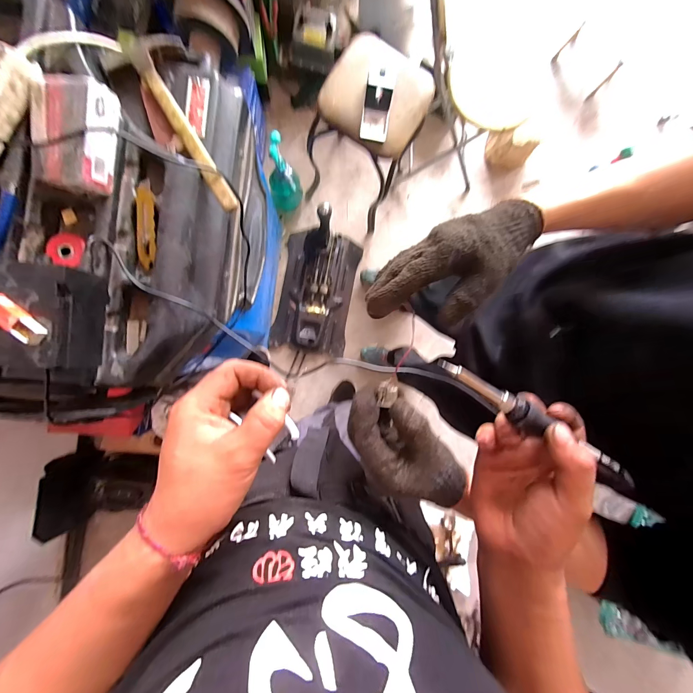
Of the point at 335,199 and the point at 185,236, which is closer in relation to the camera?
the point at 185,236

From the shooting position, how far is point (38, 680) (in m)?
0.184

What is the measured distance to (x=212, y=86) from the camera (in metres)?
0.578

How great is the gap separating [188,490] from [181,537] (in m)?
0.029

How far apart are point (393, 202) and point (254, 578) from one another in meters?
1.407

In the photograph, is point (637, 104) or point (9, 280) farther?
point (637, 104)

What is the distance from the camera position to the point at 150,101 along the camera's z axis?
0.551 m

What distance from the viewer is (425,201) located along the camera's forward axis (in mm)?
1416

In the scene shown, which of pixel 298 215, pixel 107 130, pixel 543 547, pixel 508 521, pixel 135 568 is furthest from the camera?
pixel 298 215

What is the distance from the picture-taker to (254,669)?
0.174 metres

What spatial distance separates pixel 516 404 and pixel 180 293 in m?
0.532

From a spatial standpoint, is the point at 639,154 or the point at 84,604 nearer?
the point at 84,604

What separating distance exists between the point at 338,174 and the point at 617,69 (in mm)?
1259

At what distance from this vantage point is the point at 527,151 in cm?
130.4

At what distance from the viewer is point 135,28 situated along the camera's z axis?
878 mm

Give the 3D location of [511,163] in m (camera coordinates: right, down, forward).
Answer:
(0.713, -0.791, 1.340)

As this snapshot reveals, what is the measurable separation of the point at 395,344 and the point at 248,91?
3.578ft

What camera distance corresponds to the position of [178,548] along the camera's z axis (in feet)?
0.638

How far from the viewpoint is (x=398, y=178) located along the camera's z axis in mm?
1362

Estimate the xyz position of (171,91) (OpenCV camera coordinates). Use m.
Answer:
(-0.316, -0.460, 0.558)

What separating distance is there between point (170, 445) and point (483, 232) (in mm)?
303

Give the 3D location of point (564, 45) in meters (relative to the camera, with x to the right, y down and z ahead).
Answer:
(0.937, -1.294, 1.332)

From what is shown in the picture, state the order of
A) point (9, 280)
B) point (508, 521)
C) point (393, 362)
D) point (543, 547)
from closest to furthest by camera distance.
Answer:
point (543, 547) → point (508, 521) → point (9, 280) → point (393, 362)
